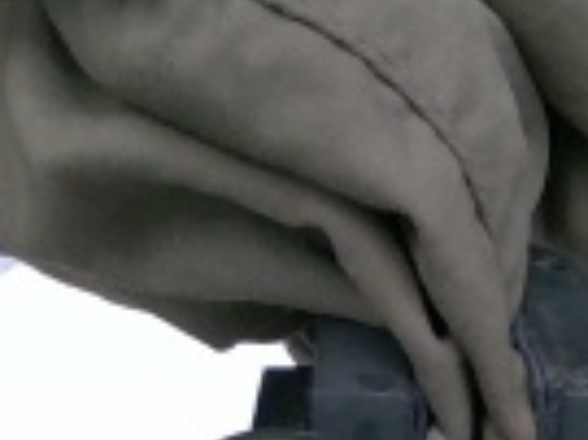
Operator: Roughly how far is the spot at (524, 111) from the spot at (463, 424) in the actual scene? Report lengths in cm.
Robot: 3.2cm
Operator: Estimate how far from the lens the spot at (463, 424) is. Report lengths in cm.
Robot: 8.5cm
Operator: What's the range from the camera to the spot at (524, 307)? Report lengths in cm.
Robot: 9.2cm
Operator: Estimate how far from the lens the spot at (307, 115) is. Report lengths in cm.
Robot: 7.9cm
